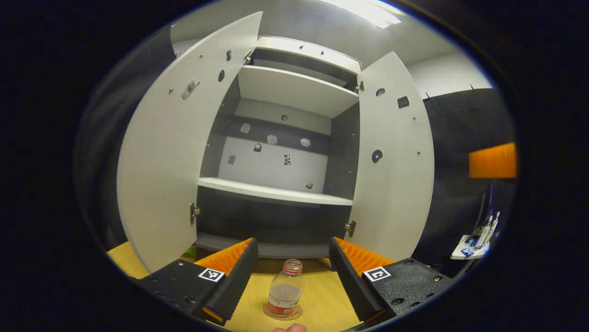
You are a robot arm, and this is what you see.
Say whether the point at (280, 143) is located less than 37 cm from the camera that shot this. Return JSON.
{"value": false}
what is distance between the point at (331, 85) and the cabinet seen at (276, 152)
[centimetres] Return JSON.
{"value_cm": 40.9}
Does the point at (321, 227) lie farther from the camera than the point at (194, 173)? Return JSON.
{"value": true}
